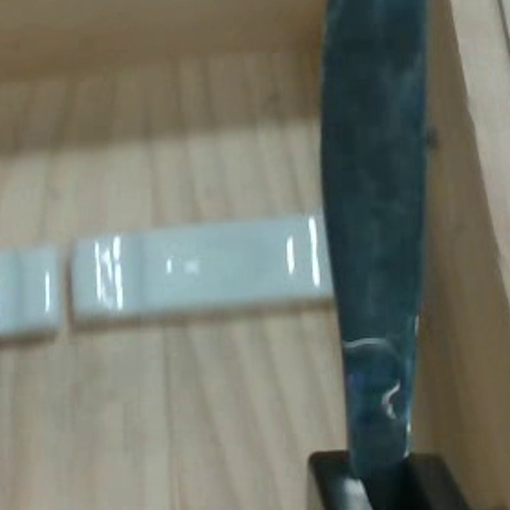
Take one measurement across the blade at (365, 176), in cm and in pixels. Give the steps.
Actual span ≈ 1.5 cm
Opposite edges: (321, 176), (422, 177)
Apparent span = √((422 - 321)² + (177 - 176)²) = 101 px
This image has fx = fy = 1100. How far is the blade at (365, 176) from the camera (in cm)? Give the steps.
Depth = focal length × actual span / apparent span = 1100 × 1.5 / 101 = 16.3 cm
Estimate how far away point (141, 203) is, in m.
0.432
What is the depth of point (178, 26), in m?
0.431
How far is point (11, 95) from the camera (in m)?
0.453
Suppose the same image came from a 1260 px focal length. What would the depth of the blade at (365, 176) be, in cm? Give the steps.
Depth = focal length × actual span / apparent span = 1260 × 1.5 / 101 = 18.7 cm
